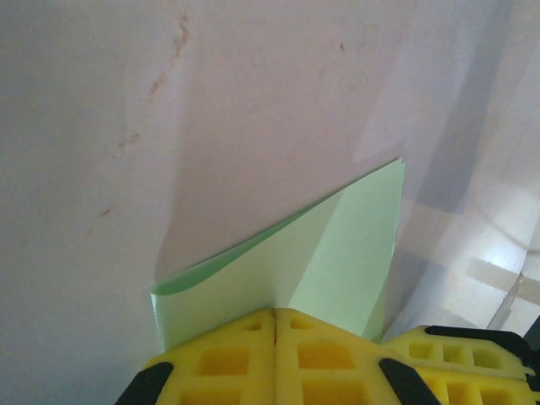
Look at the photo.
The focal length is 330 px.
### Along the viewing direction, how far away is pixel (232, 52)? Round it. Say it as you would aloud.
Six centimetres.

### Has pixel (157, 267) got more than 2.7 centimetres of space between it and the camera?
Yes.

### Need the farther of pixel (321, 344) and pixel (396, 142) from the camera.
Pixel (396, 142).

